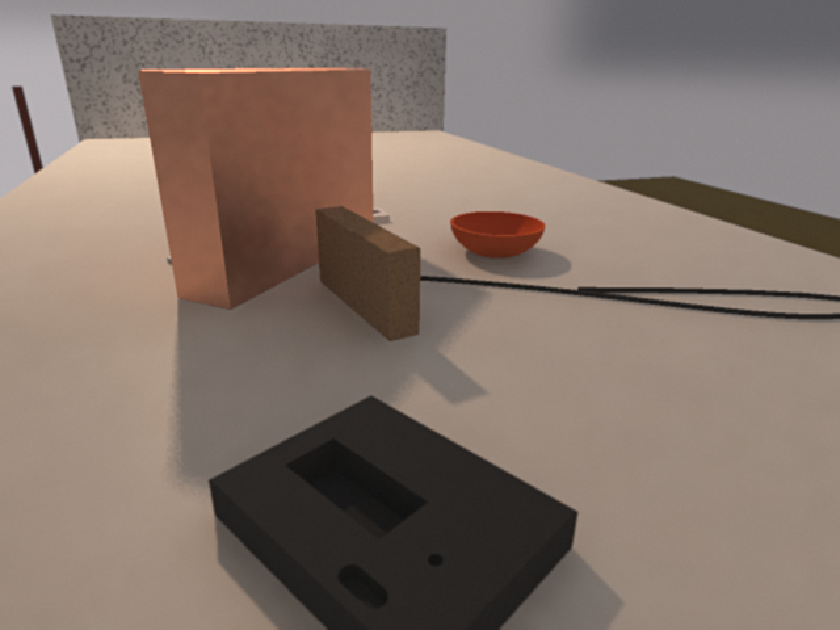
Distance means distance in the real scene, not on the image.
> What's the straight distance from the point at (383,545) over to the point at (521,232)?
about 44.9 cm
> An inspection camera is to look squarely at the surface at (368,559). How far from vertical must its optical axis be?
about 0°
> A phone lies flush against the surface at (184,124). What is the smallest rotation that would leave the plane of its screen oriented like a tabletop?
about 90°
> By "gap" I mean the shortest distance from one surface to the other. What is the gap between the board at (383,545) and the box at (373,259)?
about 9.9 cm
